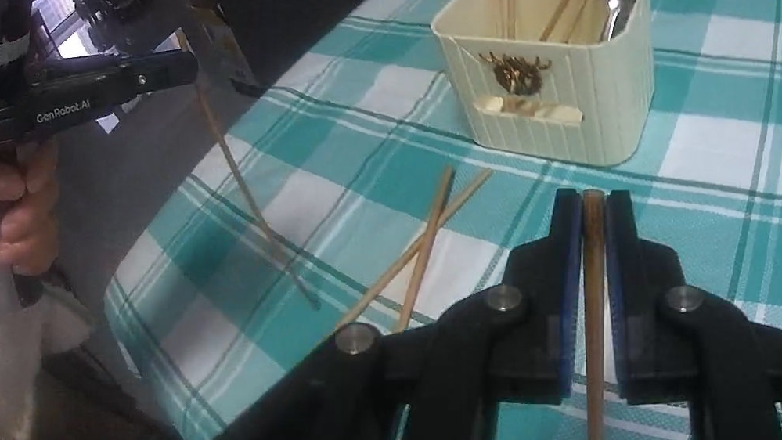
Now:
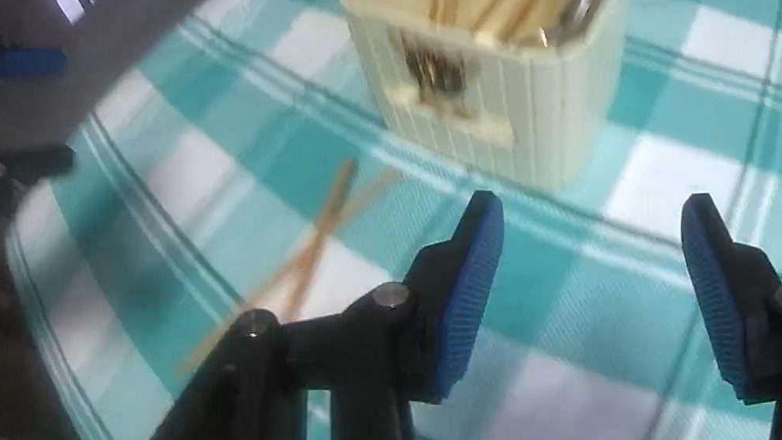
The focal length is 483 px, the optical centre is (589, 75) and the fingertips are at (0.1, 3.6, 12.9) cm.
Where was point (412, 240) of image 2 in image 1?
[510, 217]
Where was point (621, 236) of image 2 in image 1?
[675, 187]
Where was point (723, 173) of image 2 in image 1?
[748, 132]
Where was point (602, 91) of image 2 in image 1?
[641, 79]
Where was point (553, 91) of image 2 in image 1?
[606, 72]
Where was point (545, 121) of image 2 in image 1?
[604, 98]
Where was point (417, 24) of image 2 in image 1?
[500, 43]
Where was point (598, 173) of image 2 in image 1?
[649, 147]
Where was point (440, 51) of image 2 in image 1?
[521, 57]
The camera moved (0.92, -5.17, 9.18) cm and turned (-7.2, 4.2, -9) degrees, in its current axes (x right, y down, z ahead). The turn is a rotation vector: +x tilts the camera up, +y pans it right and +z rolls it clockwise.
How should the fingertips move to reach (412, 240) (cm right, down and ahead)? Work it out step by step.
Same point in image 1: (510, 217)
Lens distortion: too large to triangulate
Depth ~ 27.7 cm
Right of the camera ~ -11.2 cm
Down from the camera ~ 10.4 cm
Offset = (right, down, depth) - fingertips = (-11.2, 10.4, 27.7) - (0.1, 3.6, 12.9) = (-11.3, 6.8, 14.8) cm
If I closed now, would that point be between the fingertips? no
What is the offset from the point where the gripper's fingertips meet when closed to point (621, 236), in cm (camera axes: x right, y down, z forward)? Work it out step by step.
Same point in image 1: (675, 187)
Lens distortion: small
Corrected for the turn = (675, 187) rotated by (7.2, -4.2, 9) degrees = (624, 133)
Parallax in y = 133 - 236 = -103 px
Pixels from centre = 133 - 75 = 58 px
Depth = (focal length * move down - pixels from centre * move ahead) / parallax = (483 * (-5.17) - 58 * 9.18) / (-103) = (-2497.11 - 532.44) / (-103) = -3029.55 / (-103) = 29.4 cm
Right of the camera ~ 2.0 cm
Down from the camera ~ 10.3 cm
Offset = (right, down, depth) - fingertips = (2.0, 10.3, 29.4) - (0.1, 3.6, 12.9) = (1.9, 6.7, 16.5) cm
If I closed now, would that point be between the fingertips? no
